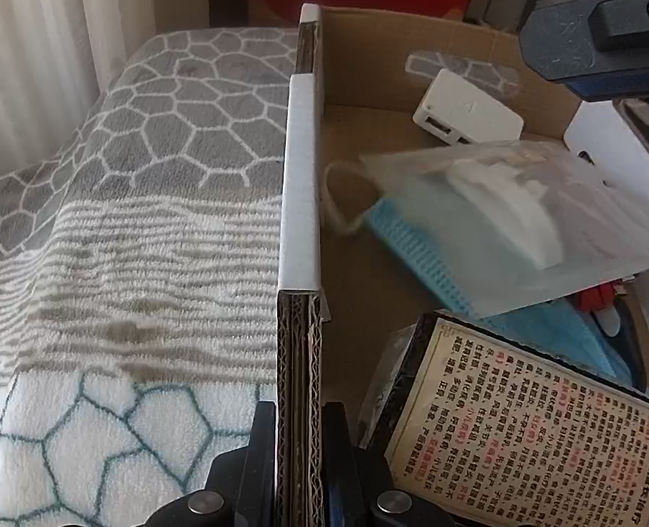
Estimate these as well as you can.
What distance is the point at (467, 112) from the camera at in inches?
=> 8.4 inches.
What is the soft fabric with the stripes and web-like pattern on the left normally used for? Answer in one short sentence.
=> It looks like a blanket, which is normally used to keep warm or cover a bed or sofa.
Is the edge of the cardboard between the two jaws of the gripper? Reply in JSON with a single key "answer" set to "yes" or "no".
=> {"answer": "yes"}
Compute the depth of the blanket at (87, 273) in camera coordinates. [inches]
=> 6.5 inches.
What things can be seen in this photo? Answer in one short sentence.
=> There is a patterned blanket, an open cardboard box, a small white device, a translucent bag, a blue face mask, a panel covered in printed characters, and black gripper jaws.
